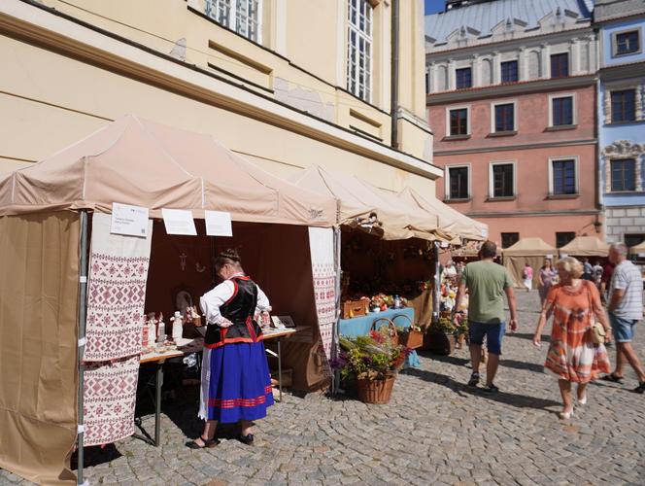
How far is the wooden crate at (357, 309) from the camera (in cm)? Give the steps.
Edge pixels: (342, 310), (369, 305)
Actual span ≈ 38.6 cm
Span in pixels = √((369 - 342)² + (310 - 305)²) = 27 px
Focal length ≈ 520 px
Distance = focal length · actual span / span in pixels = 520 · 38.6 / 27 = 743.4 cm
